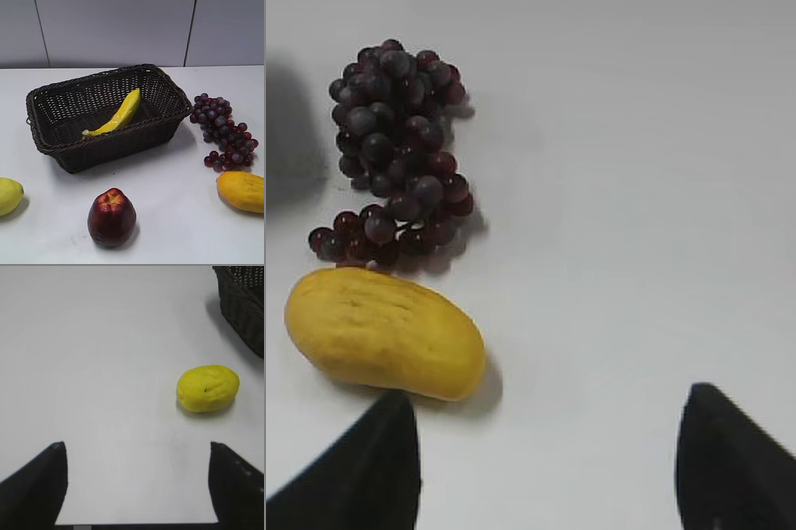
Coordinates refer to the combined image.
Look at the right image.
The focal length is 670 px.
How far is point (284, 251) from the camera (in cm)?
43.6
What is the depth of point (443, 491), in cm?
34.1
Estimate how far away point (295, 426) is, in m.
0.361
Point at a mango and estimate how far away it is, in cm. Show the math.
Position in the image: (382, 333)
Endpoints: (283, 313), (486, 349)
Size in pixels = √((486 − 283)² + (349 − 313)²) = 206 px
Actual size ≈ 10.8 cm
Depth = focal length × actual size / size in pixels = 670 × 10.8 / 206 = 35.1 cm
